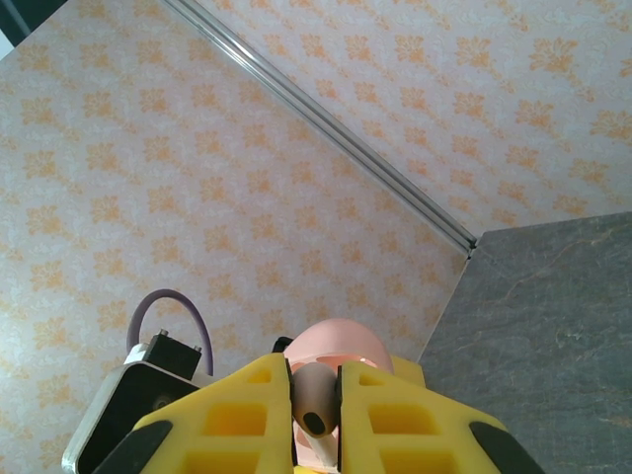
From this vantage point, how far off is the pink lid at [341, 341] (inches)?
The pink lid at [341, 341] sits about 4.2 inches away.
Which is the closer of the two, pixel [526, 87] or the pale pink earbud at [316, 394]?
Closer: the pale pink earbud at [316, 394]
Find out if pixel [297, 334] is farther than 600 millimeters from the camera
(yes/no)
Yes
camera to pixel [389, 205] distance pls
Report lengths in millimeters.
I'd estimate 877 millimeters.
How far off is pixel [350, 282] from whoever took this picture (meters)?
Depth: 0.826 meters.
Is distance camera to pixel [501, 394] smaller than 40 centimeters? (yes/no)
No
